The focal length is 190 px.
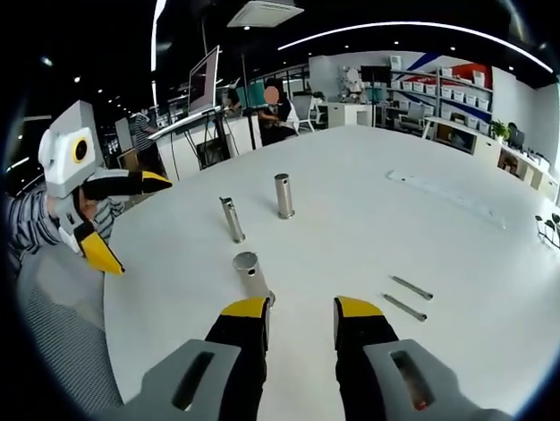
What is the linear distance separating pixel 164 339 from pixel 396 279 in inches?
10.07

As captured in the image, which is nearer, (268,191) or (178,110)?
(268,191)

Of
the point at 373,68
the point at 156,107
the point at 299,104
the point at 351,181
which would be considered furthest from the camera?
the point at 156,107

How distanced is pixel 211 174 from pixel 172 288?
36.8cm

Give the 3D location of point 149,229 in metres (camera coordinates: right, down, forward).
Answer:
(-0.260, 0.036, 0.310)

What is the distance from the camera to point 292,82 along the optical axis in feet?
15.727

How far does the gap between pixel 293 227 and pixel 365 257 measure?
4.17 inches

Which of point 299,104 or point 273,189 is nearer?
point 273,189

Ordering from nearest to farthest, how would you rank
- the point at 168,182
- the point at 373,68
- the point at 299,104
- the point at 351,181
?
the point at 168,182
the point at 351,181
the point at 299,104
the point at 373,68

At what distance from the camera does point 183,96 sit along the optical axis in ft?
11.899

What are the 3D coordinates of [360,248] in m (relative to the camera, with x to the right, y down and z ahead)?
(0.098, 0.046, 0.211)

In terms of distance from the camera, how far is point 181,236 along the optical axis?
0.278 meters

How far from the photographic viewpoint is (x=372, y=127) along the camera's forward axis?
0.854m

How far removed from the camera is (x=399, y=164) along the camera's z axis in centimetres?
41.2

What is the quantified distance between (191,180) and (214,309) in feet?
1.340

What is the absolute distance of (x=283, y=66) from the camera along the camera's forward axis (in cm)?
444.3

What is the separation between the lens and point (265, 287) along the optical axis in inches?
5.96

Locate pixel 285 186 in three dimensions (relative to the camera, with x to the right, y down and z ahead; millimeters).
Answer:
(8, -32, 255)

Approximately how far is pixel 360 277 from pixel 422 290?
0.244 feet

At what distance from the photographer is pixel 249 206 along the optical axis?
0.326 m

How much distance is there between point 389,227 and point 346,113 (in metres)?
3.275

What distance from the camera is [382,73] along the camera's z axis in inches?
98.00

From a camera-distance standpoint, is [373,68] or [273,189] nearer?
[273,189]
